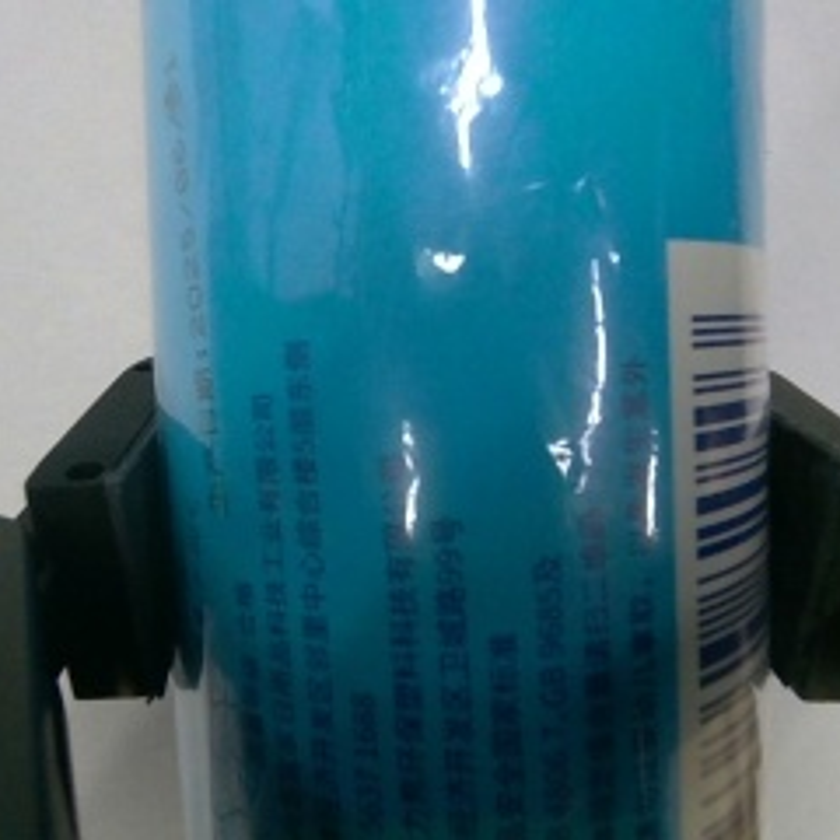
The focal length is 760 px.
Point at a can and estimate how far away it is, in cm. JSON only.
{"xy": [453, 173], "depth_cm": 6.3}
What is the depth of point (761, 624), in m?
0.080
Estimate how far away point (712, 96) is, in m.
0.069
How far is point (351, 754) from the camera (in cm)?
6.7
